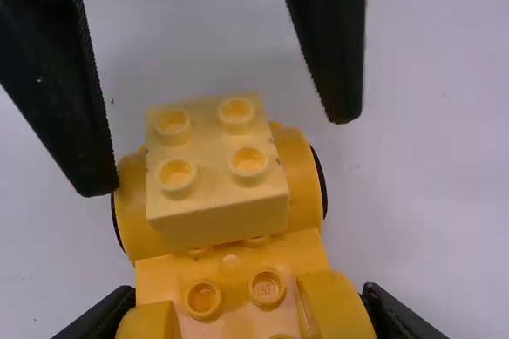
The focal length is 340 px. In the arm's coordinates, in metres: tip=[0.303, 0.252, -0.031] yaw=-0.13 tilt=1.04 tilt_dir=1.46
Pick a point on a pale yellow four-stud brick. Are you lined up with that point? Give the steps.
Pale yellow four-stud brick: pixel (218, 218)
Going straight down, the gripper lands at: (247, 304)
Offset right in the picture ≈ -0.006 m
Offset up in the picture ≈ 0.013 m
Picture right, in the arm's axes = (cos(yaw), sin(yaw)) = (cos(-0.13), sin(-0.13)) = (0.992, -0.130)
Picture up, in the arm's axes = (-sin(yaw), cos(yaw)) = (0.130, 0.992)
Move = offset right × picture right + offset up × picture up = -0.006 × (0.992, -0.130) + 0.013 × (0.130, 0.992) = (-0.004, 0.014) m
Target = tip + move = (0.303, 0.252) + (-0.004, 0.014) = (0.299, 0.266) m
Distance to move = √((-0.004)² + 0.014²) = 0.015 m
Lined up (within 0.02 m)? 0.015 < 0.02, so yes
